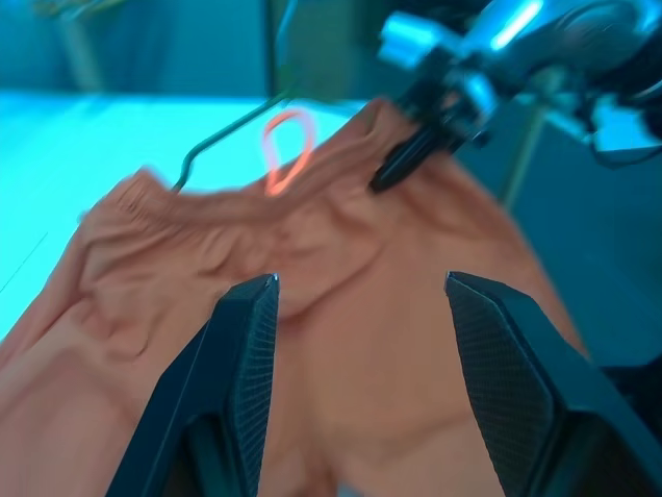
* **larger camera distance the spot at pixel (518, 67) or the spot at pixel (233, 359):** the spot at pixel (518, 67)
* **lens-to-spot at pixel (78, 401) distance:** 9.5 inches
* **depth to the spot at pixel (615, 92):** 12.5 inches
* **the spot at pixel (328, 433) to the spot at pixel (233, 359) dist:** 7.4 inches
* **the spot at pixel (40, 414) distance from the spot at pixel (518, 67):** 15.0 inches
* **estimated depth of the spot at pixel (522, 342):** 2.7 inches
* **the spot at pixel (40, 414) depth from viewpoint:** 9.3 inches
